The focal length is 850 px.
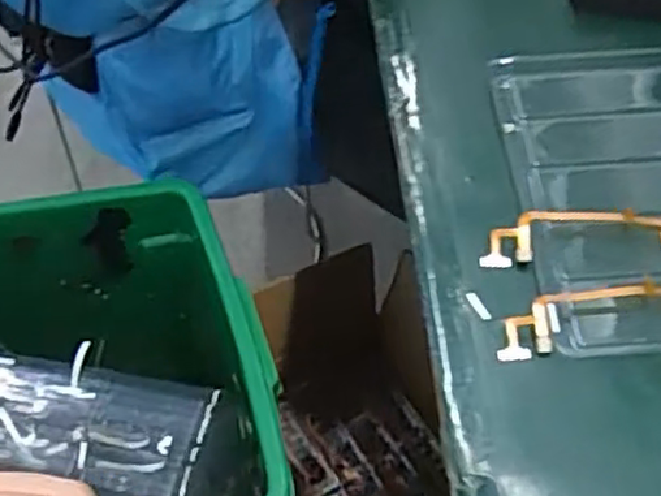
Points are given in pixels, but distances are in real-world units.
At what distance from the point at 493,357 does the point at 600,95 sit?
21.3 cm

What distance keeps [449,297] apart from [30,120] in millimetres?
1349

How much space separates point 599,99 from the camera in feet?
1.771

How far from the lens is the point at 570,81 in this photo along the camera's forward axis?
554mm

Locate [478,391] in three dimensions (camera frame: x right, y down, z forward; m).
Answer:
(0.072, 0.069, 0.409)

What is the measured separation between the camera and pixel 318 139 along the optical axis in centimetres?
97.5

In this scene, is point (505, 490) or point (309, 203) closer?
point (505, 490)

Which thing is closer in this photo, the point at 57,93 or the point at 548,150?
the point at 548,150

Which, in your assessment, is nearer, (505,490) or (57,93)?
(505,490)

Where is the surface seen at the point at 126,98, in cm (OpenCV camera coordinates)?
(-21.5, -15.8, 90.7)

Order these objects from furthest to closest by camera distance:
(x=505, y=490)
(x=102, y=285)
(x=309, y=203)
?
(x=309, y=203)
(x=102, y=285)
(x=505, y=490)

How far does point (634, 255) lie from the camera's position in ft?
1.502

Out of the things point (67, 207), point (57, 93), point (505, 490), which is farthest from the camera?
point (57, 93)

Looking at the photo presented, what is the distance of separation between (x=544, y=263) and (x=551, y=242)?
15 mm

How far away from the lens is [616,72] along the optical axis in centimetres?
55.2

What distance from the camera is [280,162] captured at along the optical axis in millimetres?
963

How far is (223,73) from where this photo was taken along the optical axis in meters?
0.877

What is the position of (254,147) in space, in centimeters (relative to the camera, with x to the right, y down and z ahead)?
(-8.4, -11.1, 94.4)

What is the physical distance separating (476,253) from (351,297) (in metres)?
0.570

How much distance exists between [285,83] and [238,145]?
8.5 cm

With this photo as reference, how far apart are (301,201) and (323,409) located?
446mm

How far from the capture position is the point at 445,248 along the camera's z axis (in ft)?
1.527

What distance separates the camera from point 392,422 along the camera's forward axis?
1054 millimetres
